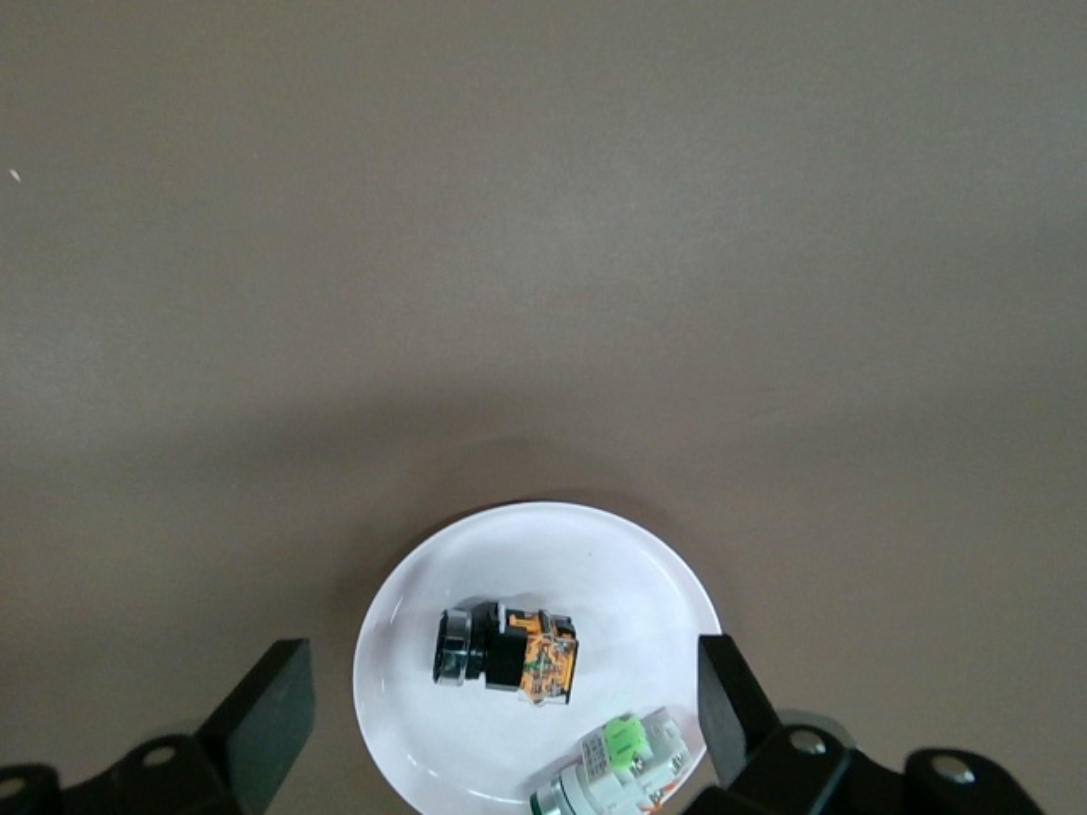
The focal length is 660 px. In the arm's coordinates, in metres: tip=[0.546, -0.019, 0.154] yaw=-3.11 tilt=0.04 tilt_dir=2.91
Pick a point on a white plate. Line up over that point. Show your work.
White plate: at (462, 751)
Spot straight below the gripper: (510, 488)
Gap right in the image ≈ -0.027 m
Gap up in the image ≈ -0.139 m
Image right, in the arm's axes = (cos(yaw), sin(yaw)) = (cos(-3.11), sin(-3.11)) = (-1.000, -0.032)
Image up, in the arm's axes = (-sin(yaw), cos(yaw)) = (0.032, -1.000)
Move = gap right × image right + gap up × image up = -0.027 × (-1.000, -0.032) + (-0.139) × (0.032, -1.000) = (0.023, 0.140) m
New position = tip + move = (0.546, -0.019) + (0.023, 0.140) = (0.569, 0.121) m
Distance to move = √(0.023² + 0.140²) = 0.142 m
Lined up already (within 0.02 m)? 0.142 ≥ 0.02, so no
